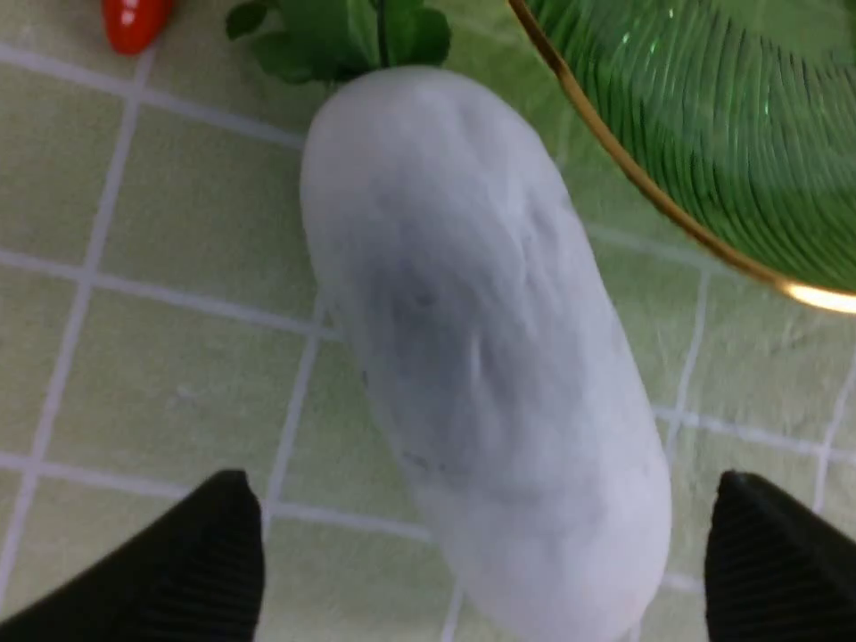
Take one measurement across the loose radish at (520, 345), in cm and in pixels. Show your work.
Actual size: about 5.1 cm
Opposite edges: (371, 410), (613, 305)
Size in pixels = sqrt((613 - 371)^2 + (410 - 305)^2) = 264 px
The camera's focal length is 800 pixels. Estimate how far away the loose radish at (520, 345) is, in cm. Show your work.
Depth = focal length * actual size / size in pixels = 800 * 5.1 / 264 = 15.5 cm
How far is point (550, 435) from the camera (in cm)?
14.5
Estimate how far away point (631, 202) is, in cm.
20.5
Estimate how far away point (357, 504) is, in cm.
18.3
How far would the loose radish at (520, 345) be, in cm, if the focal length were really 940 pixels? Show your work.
Depth = focal length * actual size / size in pixels = 940 * 5.1 / 264 = 18.2 cm
